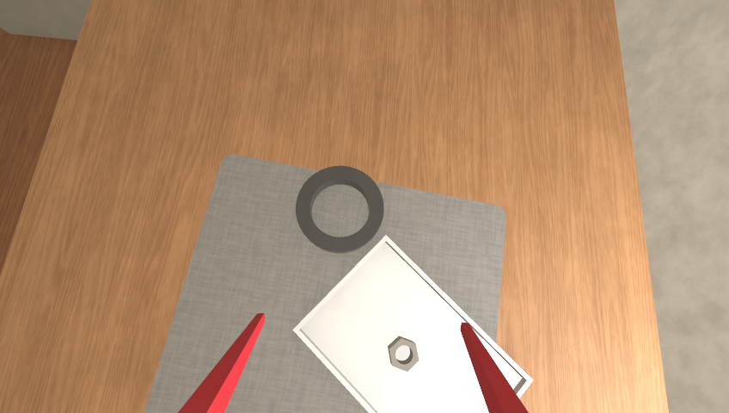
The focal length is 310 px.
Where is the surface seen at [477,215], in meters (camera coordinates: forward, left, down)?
(0.433, -0.155, 0.012)

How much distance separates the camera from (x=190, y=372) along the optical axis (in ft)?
1.214

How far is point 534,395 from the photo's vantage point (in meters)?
0.386

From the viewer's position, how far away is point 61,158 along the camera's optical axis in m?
0.418

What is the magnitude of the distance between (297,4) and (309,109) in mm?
183

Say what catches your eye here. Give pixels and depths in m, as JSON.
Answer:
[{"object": "tray", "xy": [410, 313], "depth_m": 0.396}, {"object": "nut", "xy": [409, 360], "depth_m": 0.371}]

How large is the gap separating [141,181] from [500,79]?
53.5 cm

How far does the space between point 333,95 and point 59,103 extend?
1.238ft

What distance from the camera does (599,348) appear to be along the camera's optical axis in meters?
0.402

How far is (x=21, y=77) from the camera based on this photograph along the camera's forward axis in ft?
4.443

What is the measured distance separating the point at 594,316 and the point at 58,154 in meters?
0.740

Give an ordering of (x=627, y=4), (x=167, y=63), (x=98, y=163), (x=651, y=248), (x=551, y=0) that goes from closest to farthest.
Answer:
(x=98, y=163), (x=167, y=63), (x=551, y=0), (x=651, y=248), (x=627, y=4)

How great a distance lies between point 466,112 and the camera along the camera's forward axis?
0.468m

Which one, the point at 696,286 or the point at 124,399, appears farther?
the point at 696,286

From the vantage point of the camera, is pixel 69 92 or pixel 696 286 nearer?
pixel 69 92

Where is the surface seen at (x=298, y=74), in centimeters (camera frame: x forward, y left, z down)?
(46.7, 9.8, -19.6)

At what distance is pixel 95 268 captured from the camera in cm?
39.0

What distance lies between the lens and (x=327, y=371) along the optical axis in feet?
1.242
